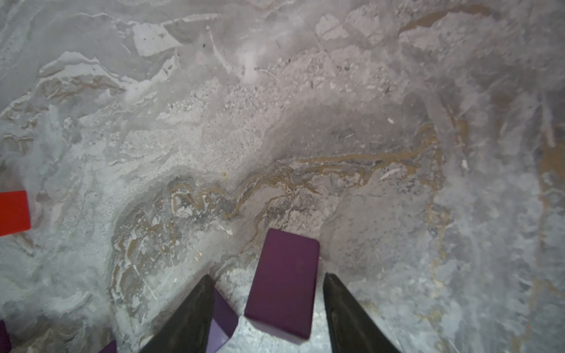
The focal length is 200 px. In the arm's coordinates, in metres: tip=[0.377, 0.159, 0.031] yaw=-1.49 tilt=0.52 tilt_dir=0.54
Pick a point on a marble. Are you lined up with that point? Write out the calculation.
Marble: at (275, 121)
Spot straight below the gripper: (272, 286)
Offset right in the image ≈ -0.003 m
Offset up in the image ≈ 0.078 m
Image right, in the arm's axes = (cos(yaw), sin(yaw)) = (cos(-1.49), sin(-1.49)) = (0.081, -0.997)
Image up, in the arm's axes = (-sin(yaw), cos(yaw)) = (0.997, 0.081)
Move = offset right × image right + offset up × image up = -0.003 × (0.081, -0.997) + 0.078 × (0.997, 0.081) = (0.078, 0.009) m
New position = tip + move = (0.377, 0.159) + (0.078, 0.009) = (0.455, 0.168) m
Length of the move = √(0.078² + 0.009²) = 0.079 m
Lined up (within 0.02 m)? 0.079 ≥ 0.02, so no
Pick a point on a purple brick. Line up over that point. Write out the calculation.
Purple brick: at (281, 284)
Spot straight below the gripper: (272, 286)
Offset right in the image ≈ 0.004 m
Offset up in the image ≈ 0.002 m
Image right, in the arm's axes = (cos(yaw), sin(yaw)) = (cos(-1.49), sin(-1.49)) = (0.081, -0.997)
Image up, in the arm's axes = (-sin(yaw), cos(yaw)) = (0.997, 0.081)
Move = offset right × image right + offset up × image up = 0.004 × (0.081, -0.997) + 0.002 × (0.997, 0.081) = (0.002, -0.004) m
New position = tip + move = (0.377, 0.159) + (0.002, -0.004) = (0.379, 0.155) m
Length of the move = √(0.002² + (-0.004)²) = 0.004 m
Lined up before moving (within 0.02 m)? 0.004 < 0.02, so yes
